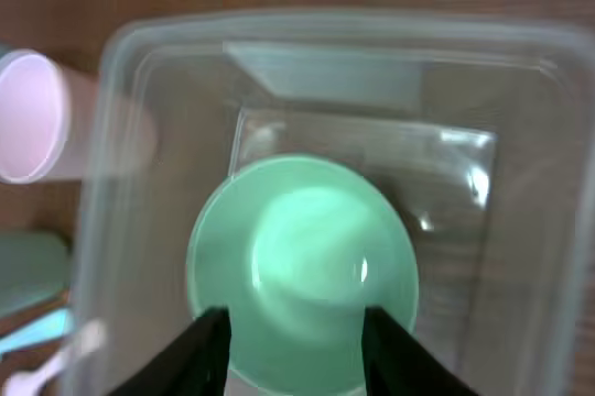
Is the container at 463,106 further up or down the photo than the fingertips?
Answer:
In the photo, the container at 463,106 appears further up.
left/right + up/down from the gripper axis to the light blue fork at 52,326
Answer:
You'd move 205mm left and 156mm down.
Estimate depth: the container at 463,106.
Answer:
Depth: 184mm.
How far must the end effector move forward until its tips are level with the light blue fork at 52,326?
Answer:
Around 157mm to go.
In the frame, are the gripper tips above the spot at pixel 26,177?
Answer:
No.
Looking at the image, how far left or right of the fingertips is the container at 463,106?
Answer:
89mm right, roughly.
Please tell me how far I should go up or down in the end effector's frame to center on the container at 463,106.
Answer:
The gripper should go 37mm up.
